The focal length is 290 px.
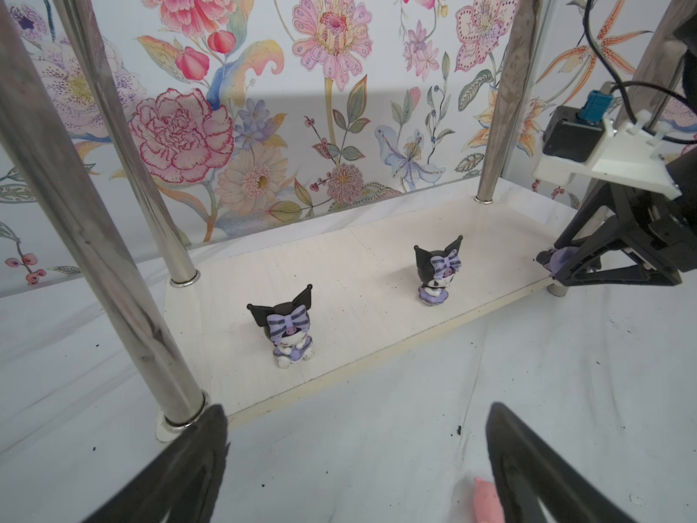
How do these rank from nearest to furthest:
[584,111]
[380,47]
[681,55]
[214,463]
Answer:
[214,463], [584,111], [681,55], [380,47]

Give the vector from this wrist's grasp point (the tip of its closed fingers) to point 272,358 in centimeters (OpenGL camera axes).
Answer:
(-6.7, -2.9, -16.2)

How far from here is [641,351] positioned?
0.334m

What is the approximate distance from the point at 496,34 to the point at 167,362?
2.681 feet

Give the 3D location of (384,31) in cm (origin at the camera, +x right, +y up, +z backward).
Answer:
(6.7, 39.8, -53.0)

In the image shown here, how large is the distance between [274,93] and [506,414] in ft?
1.793

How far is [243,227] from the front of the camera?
1.907ft

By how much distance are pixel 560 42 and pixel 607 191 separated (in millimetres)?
586

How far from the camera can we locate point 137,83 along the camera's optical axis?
0.415 metres

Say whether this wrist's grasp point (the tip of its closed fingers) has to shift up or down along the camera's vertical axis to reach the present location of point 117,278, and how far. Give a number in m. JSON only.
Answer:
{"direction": "up", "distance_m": 0.041}

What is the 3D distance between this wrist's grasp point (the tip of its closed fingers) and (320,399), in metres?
0.220

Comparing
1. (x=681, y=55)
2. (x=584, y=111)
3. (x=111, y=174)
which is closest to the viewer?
(x=584, y=111)

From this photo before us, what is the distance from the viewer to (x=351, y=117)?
1.918 ft

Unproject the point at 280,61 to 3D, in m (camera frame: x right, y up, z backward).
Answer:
(-0.111, 0.310, -0.482)

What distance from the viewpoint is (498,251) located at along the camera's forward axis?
37.7 cm

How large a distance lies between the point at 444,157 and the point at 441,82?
169mm

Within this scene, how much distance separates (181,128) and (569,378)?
60.8 centimetres

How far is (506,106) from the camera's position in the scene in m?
0.411

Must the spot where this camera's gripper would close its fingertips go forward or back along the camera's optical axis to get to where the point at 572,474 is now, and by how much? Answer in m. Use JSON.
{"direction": "back", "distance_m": 0.031}

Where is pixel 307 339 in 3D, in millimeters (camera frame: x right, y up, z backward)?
(-35, -62, -258)

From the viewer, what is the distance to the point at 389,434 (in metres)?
0.271

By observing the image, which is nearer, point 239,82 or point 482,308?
point 482,308

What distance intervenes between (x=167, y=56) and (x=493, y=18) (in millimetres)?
636

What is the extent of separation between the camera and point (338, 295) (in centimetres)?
31.7

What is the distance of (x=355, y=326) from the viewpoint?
284mm

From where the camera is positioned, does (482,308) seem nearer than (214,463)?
No

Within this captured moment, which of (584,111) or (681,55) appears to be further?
(681,55)
